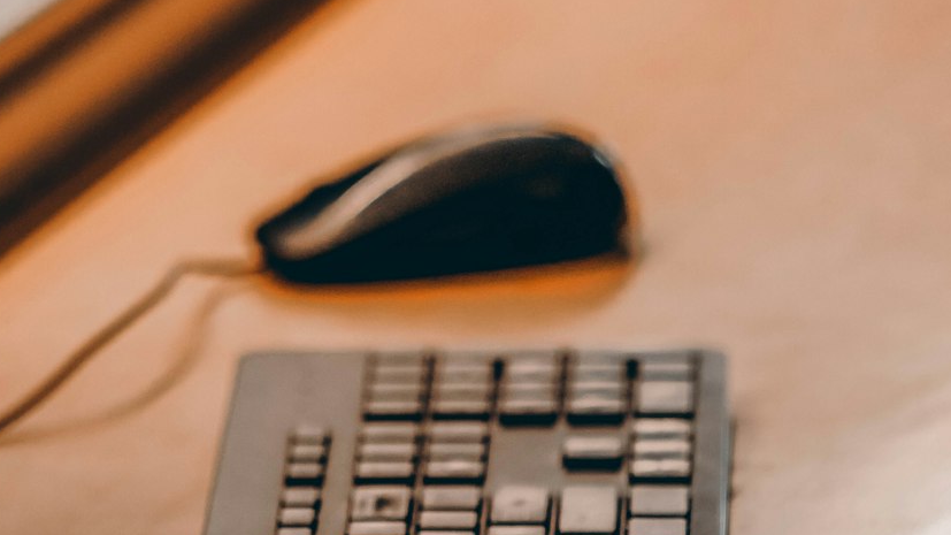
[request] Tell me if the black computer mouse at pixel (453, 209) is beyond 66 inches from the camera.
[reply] No
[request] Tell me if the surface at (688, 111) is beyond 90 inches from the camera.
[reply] No
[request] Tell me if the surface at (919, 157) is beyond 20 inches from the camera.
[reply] Yes
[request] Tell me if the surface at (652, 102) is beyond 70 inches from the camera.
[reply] No
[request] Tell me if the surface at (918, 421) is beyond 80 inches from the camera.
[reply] No
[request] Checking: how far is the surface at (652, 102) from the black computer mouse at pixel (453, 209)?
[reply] About 11.8 centimeters
